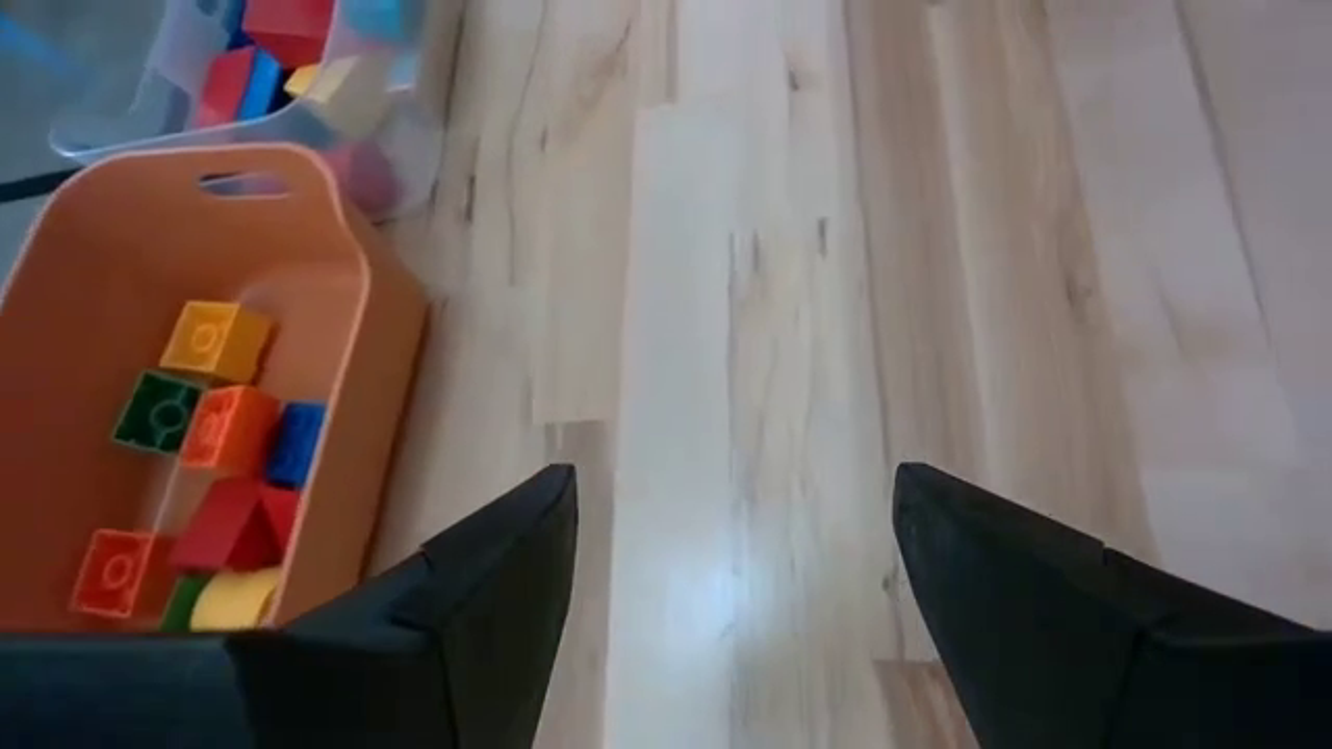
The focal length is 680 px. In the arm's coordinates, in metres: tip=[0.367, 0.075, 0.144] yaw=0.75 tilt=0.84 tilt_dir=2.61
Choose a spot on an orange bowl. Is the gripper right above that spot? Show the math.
Orange bowl: pixel (73, 313)
Where the gripper would land: (824, 601)
Gap right in the picture ≈ -0.283 m
Gap up in the picture ≈ 0.112 m
Picture right, in the arm's axes = (cos(yaw), sin(yaw)) = (cos(0.75), sin(0.75)) = (0.732, 0.682)
Picture up, in the arm's axes = (-sin(yaw), cos(yaw)) = (-0.682, 0.732)
Move = gap right · picture right + gap up · picture up = -0.283 · (0.732, 0.682) + 0.112 · (-0.682, 0.732) = (-0.284, -0.111) m
Target = tip + move = (0.367, 0.075) + (-0.284, -0.111) = (0.083, -0.036) m
Distance to move = √((-0.284)² + (-0.111)²) = 0.305 m
Lined up (within 0.02 m)? 0.305 ≥ 0.02, so no
